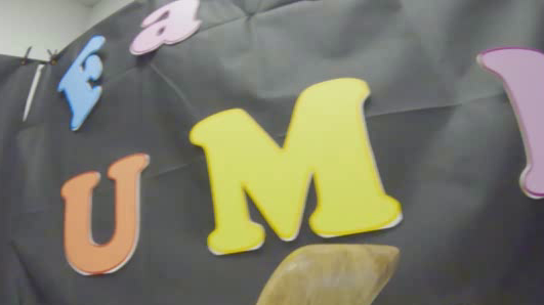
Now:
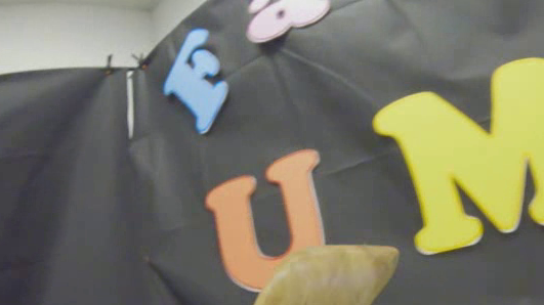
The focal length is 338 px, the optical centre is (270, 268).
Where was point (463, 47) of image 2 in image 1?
[288, 68]
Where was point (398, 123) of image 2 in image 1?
[208, 135]
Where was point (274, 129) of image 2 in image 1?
[123, 132]
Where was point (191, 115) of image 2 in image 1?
[69, 112]
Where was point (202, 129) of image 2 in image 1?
[74, 126]
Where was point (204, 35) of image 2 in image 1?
[101, 42]
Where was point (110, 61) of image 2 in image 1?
[28, 53]
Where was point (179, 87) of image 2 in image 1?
[68, 86]
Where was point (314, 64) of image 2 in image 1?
[165, 79]
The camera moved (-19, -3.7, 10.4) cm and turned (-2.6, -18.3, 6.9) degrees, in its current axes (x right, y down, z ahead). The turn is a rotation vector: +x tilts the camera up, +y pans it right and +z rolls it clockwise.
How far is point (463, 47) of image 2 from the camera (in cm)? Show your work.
In image 1: (288, 68)
Lens distortion: too large to triangulate
Estimated depth ≈ 40.4 cm
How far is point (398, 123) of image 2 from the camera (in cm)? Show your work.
In image 1: (208, 135)
Lens distortion: too large to triangulate
Estimated depth ≈ 53.4 cm
